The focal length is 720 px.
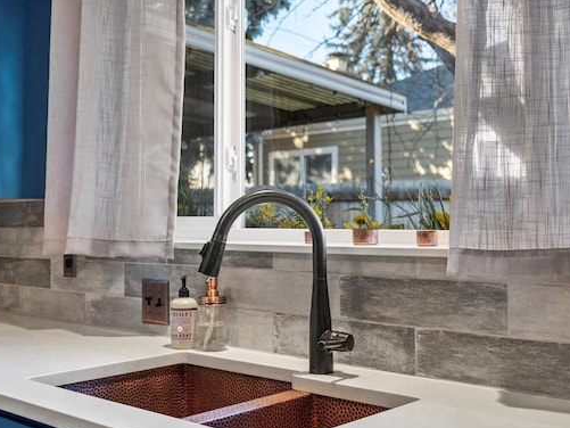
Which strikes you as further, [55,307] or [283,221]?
[55,307]

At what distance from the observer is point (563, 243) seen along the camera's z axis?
121 cm

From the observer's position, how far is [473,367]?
4.78 ft

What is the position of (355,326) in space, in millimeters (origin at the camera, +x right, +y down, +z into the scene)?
(163, 259, 1652)

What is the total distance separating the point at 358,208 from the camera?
6.25 feet

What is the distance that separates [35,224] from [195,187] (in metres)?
0.71

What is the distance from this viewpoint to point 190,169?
2.33m

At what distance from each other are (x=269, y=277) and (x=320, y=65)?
101 centimetres

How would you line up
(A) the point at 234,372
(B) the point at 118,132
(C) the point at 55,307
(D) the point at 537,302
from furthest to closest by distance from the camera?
(C) the point at 55,307, (B) the point at 118,132, (A) the point at 234,372, (D) the point at 537,302

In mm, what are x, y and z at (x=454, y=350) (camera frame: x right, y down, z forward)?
(350, 281, 1486)

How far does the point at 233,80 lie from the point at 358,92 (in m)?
0.78

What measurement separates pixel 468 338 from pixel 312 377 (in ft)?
1.11

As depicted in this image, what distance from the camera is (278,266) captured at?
1817mm

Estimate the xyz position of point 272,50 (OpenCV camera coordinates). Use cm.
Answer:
(-4, -54, 238)

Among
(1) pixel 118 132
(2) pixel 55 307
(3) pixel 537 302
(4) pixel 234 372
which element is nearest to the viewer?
(3) pixel 537 302

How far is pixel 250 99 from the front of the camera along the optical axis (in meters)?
2.39

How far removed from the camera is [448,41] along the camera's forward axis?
1988mm

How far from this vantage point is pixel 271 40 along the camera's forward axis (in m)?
2.36

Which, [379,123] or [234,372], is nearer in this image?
[234,372]

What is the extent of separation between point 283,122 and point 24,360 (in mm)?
1576

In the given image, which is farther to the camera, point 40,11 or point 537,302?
point 40,11

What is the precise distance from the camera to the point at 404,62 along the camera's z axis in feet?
8.10

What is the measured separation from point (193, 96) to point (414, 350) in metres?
1.20
